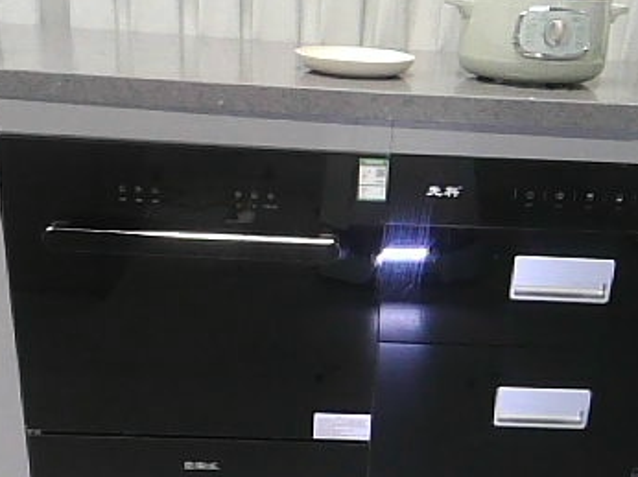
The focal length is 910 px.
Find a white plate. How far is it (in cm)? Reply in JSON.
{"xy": [358, 65], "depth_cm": 140.5}
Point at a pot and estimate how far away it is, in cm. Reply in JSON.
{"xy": [530, 39], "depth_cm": 139.2}
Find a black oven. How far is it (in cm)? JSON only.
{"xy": [244, 319], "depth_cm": 147.6}
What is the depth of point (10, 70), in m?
1.303
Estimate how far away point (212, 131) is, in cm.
134.6
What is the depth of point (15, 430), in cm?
155.0
